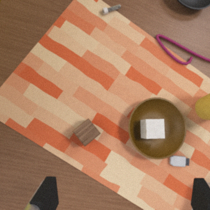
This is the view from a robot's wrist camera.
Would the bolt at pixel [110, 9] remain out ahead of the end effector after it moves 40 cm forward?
no
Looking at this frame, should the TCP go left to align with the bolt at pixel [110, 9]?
yes
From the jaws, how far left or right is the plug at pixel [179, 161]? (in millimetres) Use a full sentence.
Seen from the wrist camera, the plug at pixel [179, 161] is offset from the fingertips by 105 mm right.
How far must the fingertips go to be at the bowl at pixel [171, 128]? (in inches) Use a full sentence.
The bowl at pixel [171, 128] is located 10.0 in from the end effector's fingertips.
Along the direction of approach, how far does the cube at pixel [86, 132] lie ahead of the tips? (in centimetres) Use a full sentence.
Along where the gripper points, the separation between its tips and the cube at pixel [86, 132] is 17.1 cm.
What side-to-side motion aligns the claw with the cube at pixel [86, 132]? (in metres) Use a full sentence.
The left-right offset of the cube at pixel [86, 132] with respect to the end effector is 0.063 m left.
